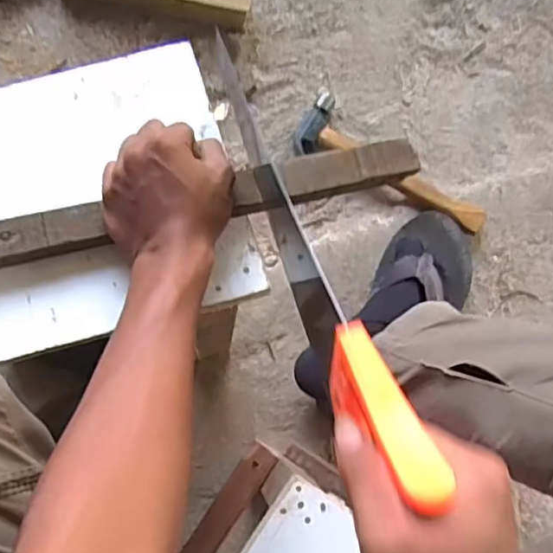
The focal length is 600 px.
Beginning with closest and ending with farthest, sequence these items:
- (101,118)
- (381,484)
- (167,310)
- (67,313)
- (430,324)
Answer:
1. (381,484)
2. (167,310)
3. (67,313)
4. (101,118)
5. (430,324)

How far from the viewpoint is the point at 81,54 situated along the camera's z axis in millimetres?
765

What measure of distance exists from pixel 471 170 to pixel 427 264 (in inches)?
6.38

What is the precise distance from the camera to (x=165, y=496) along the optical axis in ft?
0.958

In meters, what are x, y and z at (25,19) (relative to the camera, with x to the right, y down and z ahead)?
(-0.310, -0.315, 0.752)

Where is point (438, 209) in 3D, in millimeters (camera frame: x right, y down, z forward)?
(191, -77, 754)

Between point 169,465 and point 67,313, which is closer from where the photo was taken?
point 169,465

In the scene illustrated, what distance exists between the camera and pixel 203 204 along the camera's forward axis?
0.419 metres

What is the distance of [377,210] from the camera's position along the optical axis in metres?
0.767

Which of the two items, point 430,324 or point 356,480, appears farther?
point 430,324

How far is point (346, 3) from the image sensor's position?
0.804 m

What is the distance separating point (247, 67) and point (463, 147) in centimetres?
28.7

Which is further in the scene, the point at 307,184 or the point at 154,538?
the point at 307,184

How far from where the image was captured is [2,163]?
482mm

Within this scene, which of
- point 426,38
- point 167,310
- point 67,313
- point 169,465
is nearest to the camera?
point 169,465

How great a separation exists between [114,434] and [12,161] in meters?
0.288

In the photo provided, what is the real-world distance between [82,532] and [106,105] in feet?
1.163

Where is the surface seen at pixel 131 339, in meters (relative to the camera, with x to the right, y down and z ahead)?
(-0.085, 0.037, 0.347)

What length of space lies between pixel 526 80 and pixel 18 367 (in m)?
0.721

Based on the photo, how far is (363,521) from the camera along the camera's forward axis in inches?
10.09

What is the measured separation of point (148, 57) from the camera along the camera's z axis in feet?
1.682

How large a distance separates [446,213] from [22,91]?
1.607 feet

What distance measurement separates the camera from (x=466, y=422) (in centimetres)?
51.0
